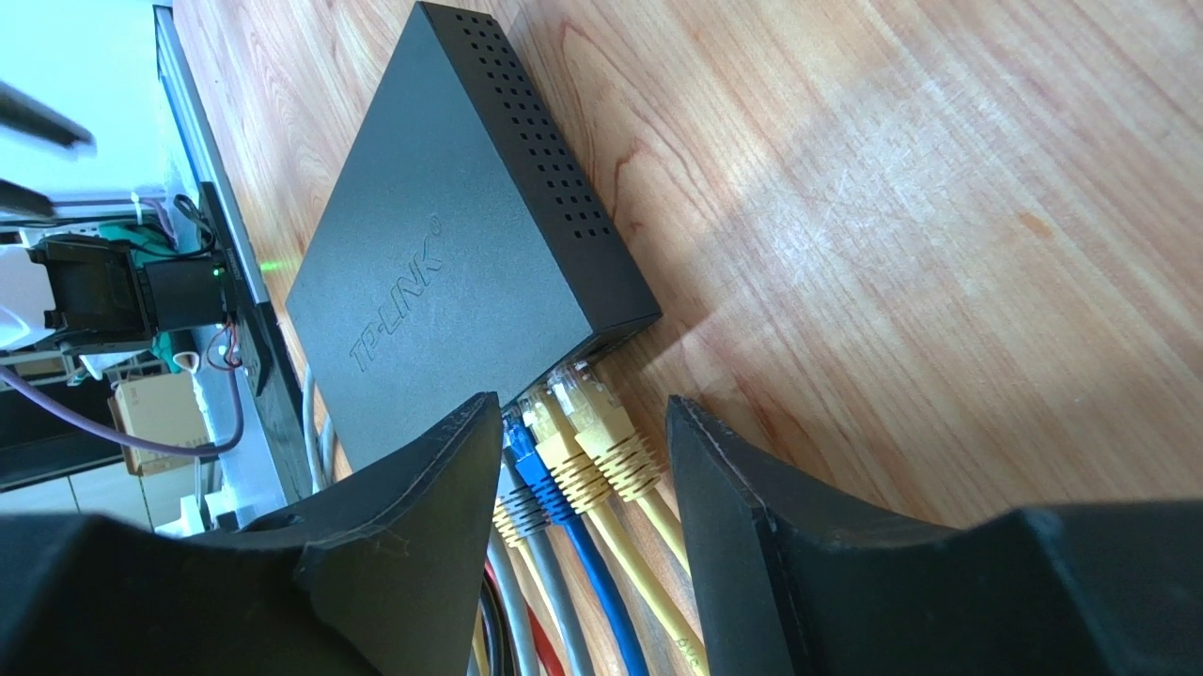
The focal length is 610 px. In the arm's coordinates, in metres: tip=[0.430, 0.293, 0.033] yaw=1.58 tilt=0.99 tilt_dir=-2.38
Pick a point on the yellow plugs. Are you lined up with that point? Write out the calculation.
Yellow plugs: pixel (600, 422)
Spot straight below the gripper: (607, 400)
Offset right in the picture ≈ 0.000 m
Offset up in the picture ≈ -0.006 m
Picture right, in the arm's axes = (cos(yaw), sin(yaw)) = (cos(1.58), sin(1.58)) = (-0.009, 1.000)
Picture up, in the arm's axes = (-sin(yaw), cos(yaw)) = (-1.000, -0.009)
Move = offset right × picture right + offset up × picture up = 0.000 × (-0.009, 1.000) + (-0.006) × (-1.000, -0.009) = (0.006, 0.000) m
Target = tip + move = (0.430, 0.293) + (0.006, 0.000) = (0.436, 0.293) m
Length of the move = √(0.006² + 0.000²) = 0.006 m
Lined up (within 0.02 m)? 0.006 < 0.02, so yes
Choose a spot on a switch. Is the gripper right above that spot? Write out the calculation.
Switch: pixel (452, 282)
Spot straight below the gripper: (607, 400)
Offset right in the picture ≈ -0.046 m
Offset up in the picture ≈ 0.027 m
Picture right, in the arm's axes = (cos(yaw), sin(yaw)) = (cos(1.58), sin(1.58)) = (-0.009, 1.000)
Picture up, in the arm's axes = (-sin(yaw), cos(yaw)) = (-1.000, -0.009)
Move = offset right × picture right + offset up × picture up = -0.046 × (-0.009, 1.000) + 0.027 × (-1.000, -0.009) = (-0.027, -0.046) m
Target = tip + move = (0.430, 0.293) + (-0.027, -0.046) = (0.403, 0.247) m
Length of the move = √((-0.027)² + (-0.046)²) = 0.053 m
Lined up (within 0.02 m)? 0.053 ≥ 0.02, so no
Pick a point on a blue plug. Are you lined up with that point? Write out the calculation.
Blue plug: pixel (525, 454)
Spot straight below the gripper: (607, 400)
Offset right in the picture ≈ -0.027 m
Offset up in the picture ≈ -0.022 m
Picture right, in the arm's axes = (cos(yaw), sin(yaw)) = (cos(1.58), sin(1.58)) = (-0.009, 1.000)
Picture up, in the arm's axes = (-sin(yaw), cos(yaw)) = (-1.000, -0.009)
Move = offset right × picture right + offset up × picture up = -0.027 × (-0.009, 1.000) + (-0.022) × (-1.000, -0.009) = (0.022, -0.027) m
Target = tip + move = (0.430, 0.293) + (0.022, -0.027) = (0.452, 0.266) m
Length of the move = √(0.022² + (-0.027)²) = 0.035 m
Lined up (within 0.02 m)? 0.035 ≥ 0.02, so no
